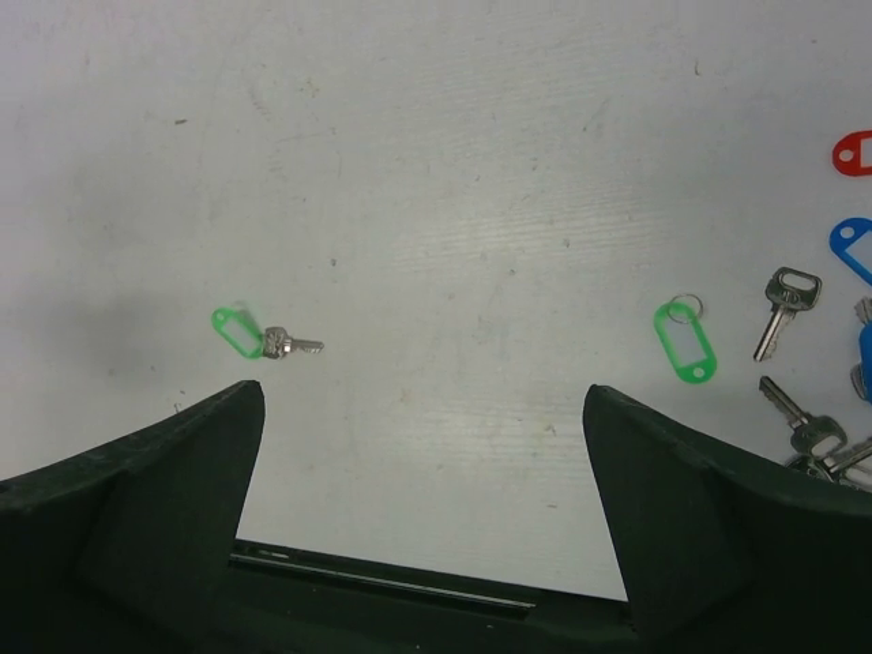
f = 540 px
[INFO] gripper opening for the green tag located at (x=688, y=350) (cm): 2.3
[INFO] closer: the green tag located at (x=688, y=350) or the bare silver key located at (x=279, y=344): green tag
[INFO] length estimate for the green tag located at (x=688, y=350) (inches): 1.9
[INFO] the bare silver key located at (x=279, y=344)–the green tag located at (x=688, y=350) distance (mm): 280
